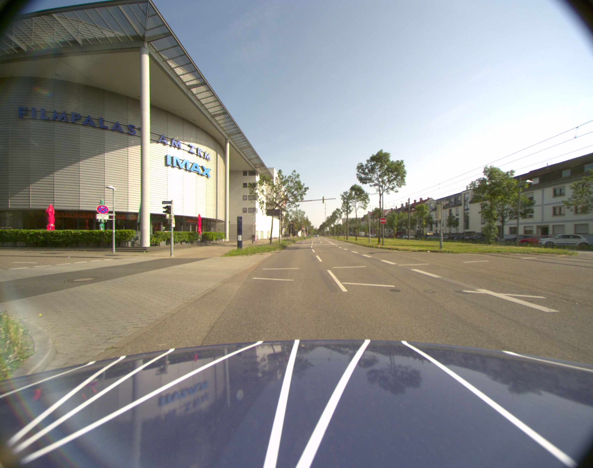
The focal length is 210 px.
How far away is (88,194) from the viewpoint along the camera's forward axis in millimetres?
21078

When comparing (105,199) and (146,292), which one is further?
(105,199)

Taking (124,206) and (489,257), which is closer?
(489,257)

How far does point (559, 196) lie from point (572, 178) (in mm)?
2921

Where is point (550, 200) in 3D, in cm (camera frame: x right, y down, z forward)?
(4176, -587, 3440)

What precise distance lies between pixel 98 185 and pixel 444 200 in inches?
3053

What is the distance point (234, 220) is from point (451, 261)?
1720 inches

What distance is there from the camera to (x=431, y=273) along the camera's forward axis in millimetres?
9681

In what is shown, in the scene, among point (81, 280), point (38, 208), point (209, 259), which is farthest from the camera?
point (38, 208)

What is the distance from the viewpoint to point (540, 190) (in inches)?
1402

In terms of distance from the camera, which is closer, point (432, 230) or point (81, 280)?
point (81, 280)

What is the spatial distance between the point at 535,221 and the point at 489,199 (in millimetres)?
27445

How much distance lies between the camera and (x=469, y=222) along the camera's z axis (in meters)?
52.2

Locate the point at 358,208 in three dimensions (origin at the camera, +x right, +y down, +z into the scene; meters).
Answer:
(10.42, -4.73, 35.62)

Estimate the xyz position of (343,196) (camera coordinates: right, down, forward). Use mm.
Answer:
(7818, -6650, 35146)

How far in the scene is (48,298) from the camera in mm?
5141

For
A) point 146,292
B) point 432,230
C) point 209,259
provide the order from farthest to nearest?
point 432,230 > point 209,259 > point 146,292

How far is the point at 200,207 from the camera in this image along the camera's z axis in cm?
2908

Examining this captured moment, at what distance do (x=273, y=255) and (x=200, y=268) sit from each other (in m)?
6.96

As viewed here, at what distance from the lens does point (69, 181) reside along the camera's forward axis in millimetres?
20540

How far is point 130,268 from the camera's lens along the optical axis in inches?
385

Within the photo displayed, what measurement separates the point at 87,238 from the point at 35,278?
1218 cm

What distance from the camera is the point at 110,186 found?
21840 millimetres
